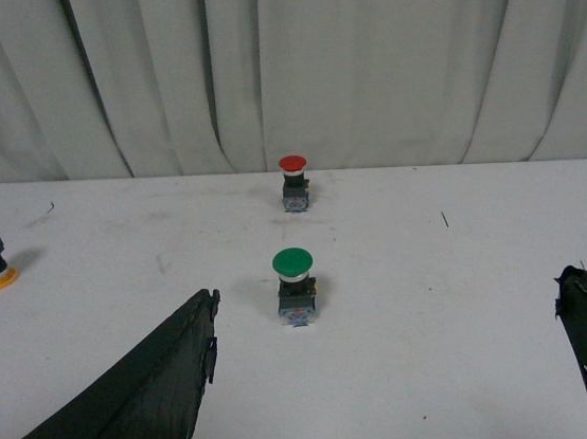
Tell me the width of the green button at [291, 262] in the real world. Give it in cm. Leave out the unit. 3.7
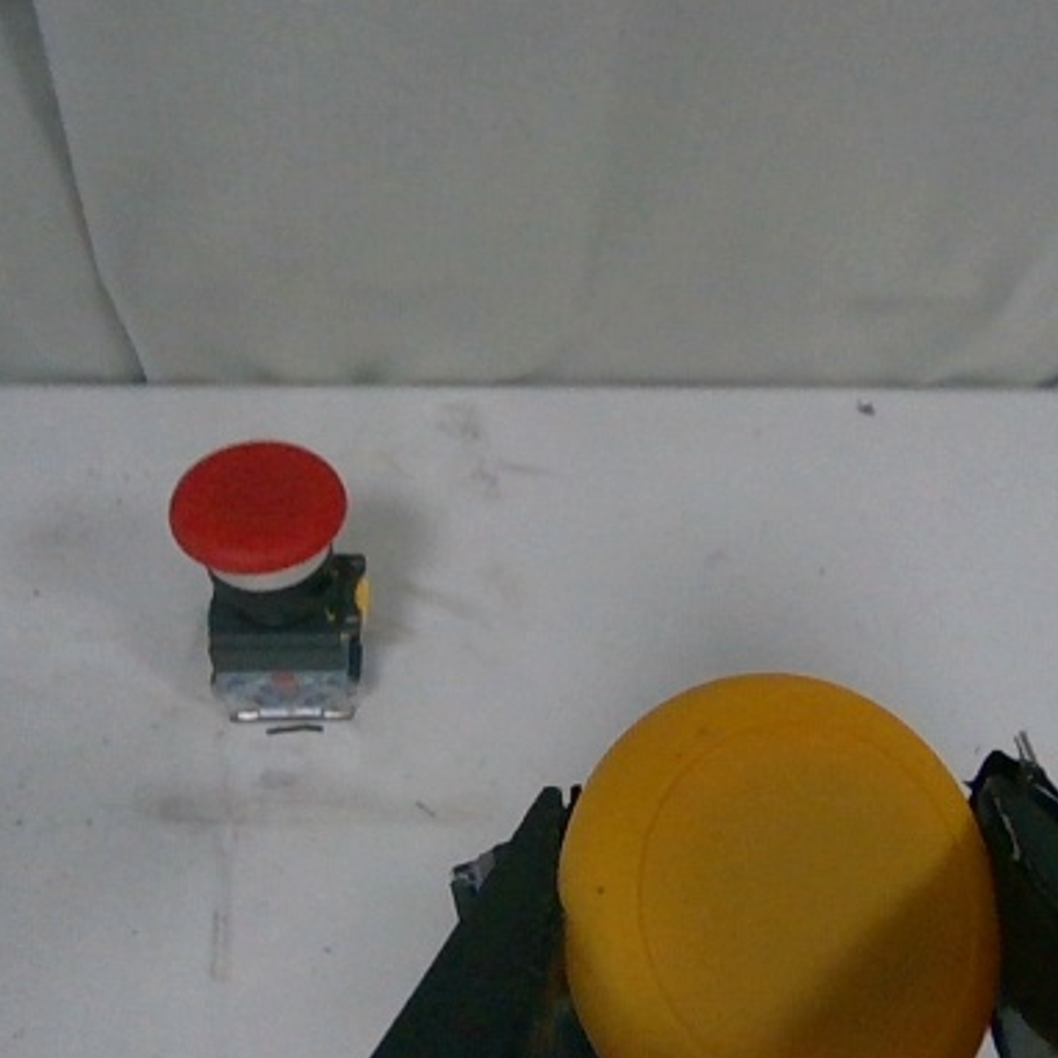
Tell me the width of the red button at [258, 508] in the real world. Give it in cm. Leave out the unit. 3.8
